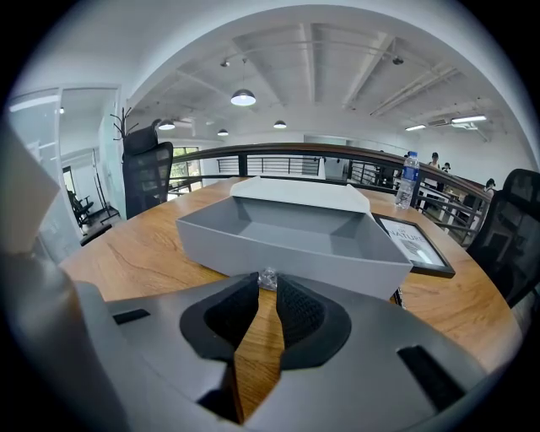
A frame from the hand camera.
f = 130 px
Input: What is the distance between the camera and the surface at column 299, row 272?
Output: 11.4 cm
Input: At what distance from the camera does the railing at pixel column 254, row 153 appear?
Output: 85.6 cm
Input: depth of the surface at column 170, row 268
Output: 15.2 cm
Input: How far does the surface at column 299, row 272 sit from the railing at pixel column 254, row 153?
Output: 90.1 cm
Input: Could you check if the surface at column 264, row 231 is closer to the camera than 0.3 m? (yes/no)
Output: yes
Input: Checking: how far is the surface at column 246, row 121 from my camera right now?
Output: 533.6 cm
